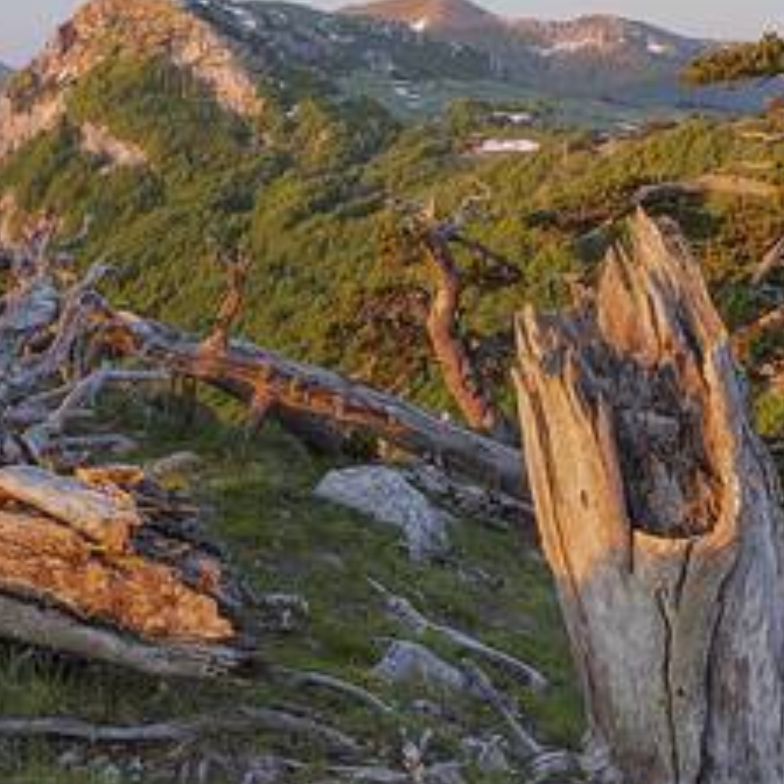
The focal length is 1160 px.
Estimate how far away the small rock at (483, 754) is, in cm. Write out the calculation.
Opposite edges: (462, 747), (506, 747)
Physical size ~ 33.3 cm
Size in the image = 506 - 462 = 44 px
Depth = focal length * physical size / size in the image = 1160 * 33.3 / 44 = 877.9 cm
